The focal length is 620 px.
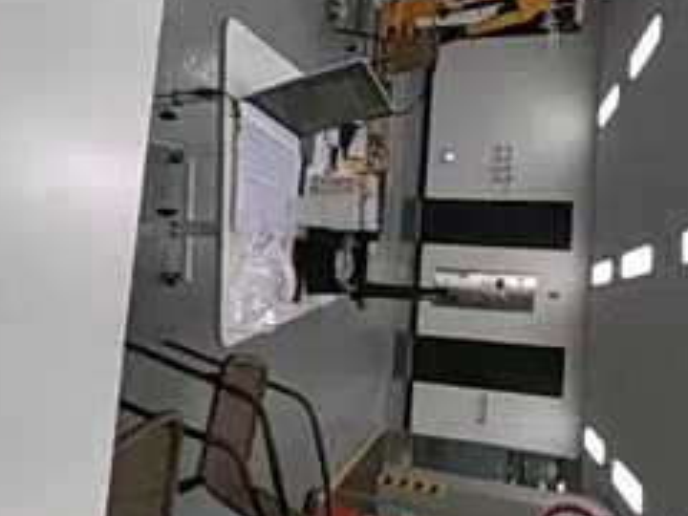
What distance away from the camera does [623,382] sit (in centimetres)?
755.3

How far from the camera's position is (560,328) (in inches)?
392.95

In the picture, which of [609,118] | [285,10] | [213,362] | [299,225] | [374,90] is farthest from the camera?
[609,118]

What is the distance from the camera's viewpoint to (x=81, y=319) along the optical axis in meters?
0.529

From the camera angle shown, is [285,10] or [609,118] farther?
[609,118]

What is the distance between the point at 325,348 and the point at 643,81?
4.904 meters

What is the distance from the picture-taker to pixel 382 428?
864.1 centimetres

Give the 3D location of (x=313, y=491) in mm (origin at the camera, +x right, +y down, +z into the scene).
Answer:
(-247, 1785, 4783)

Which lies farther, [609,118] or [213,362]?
[609,118]

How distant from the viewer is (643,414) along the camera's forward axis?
21.464ft

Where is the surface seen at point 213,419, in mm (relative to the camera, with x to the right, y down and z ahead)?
(-383, 471, 1778)

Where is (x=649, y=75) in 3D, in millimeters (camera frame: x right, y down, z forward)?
(3264, -1988, 7282)

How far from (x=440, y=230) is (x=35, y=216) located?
10.118 metres

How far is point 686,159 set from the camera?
582.2cm

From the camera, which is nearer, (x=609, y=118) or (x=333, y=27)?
(x=333, y=27)

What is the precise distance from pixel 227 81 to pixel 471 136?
9.592 m

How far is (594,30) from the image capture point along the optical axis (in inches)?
388.98

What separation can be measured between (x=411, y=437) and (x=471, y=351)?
171.2cm

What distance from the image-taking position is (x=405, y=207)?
33.715 feet

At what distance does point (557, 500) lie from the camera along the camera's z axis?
299.58 inches

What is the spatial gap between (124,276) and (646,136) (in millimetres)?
7603

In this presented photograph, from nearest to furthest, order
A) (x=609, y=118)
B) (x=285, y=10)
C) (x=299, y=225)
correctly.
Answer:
(x=299, y=225), (x=285, y=10), (x=609, y=118)

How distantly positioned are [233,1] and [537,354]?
8.375 meters
